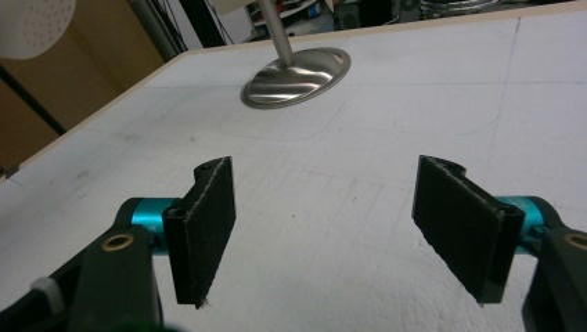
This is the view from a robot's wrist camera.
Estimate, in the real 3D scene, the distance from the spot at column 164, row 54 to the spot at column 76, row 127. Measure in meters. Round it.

1.69 m

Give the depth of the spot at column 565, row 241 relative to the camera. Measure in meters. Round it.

0.06 m

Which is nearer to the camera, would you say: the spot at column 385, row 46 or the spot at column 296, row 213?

The spot at column 296, row 213

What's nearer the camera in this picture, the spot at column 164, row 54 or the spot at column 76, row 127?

The spot at column 76, row 127

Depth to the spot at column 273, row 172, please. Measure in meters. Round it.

0.26 m

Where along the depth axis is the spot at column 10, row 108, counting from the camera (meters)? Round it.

1.49 m

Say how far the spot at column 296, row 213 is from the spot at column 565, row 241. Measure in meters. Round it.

0.17 m

